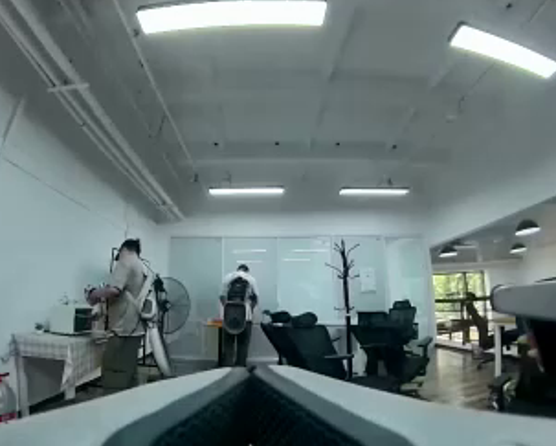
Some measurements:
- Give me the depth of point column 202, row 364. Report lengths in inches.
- About 171.5 inches.
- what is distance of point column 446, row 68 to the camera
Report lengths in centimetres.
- About 298.0 centimetres.
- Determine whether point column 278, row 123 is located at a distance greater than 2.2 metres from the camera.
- Yes.
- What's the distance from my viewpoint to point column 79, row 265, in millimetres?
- About 2629 millimetres.
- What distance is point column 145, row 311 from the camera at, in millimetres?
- About 2136 millimetres.
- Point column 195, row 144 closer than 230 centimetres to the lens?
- No.
